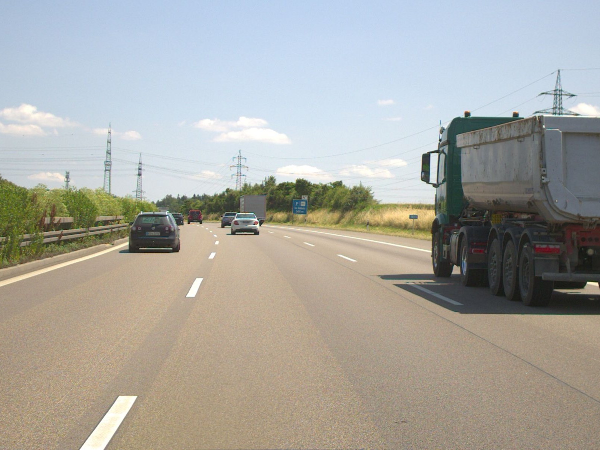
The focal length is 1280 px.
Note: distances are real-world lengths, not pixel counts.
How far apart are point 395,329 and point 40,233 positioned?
65.9 feet

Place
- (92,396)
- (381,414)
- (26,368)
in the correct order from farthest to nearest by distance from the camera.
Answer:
1. (26,368)
2. (92,396)
3. (381,414)

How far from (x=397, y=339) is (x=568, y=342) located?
1.97m

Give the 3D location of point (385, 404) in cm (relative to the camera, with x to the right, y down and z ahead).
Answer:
(67, 140, 1009)

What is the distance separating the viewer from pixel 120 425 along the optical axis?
8.97 m

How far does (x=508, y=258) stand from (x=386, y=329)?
28.9ft

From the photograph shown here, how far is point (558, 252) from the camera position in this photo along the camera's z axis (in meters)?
19.3

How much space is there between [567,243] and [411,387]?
901 centimetres

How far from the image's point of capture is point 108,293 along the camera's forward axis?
2214cm

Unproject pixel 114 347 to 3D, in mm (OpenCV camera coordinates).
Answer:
(-2012, 1315, 13892)

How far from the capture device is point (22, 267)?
28.7 m

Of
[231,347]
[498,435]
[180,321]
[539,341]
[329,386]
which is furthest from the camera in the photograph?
[180,321]

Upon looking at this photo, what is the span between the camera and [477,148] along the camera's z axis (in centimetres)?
2847

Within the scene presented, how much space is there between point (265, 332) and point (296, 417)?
6.42 metres

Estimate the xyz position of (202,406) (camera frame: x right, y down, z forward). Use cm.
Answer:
(-75, 139, 991)

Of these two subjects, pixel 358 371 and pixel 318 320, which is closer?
pixel 358 371

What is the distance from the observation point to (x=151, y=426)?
8.91 meters

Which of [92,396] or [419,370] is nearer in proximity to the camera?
[92,396]

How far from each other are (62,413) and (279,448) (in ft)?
6.83

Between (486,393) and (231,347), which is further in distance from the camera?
(231,347)

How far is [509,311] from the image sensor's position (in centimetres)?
1934

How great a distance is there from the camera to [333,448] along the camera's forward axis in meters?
8.18

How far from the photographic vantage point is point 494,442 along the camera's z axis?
850 centimetres
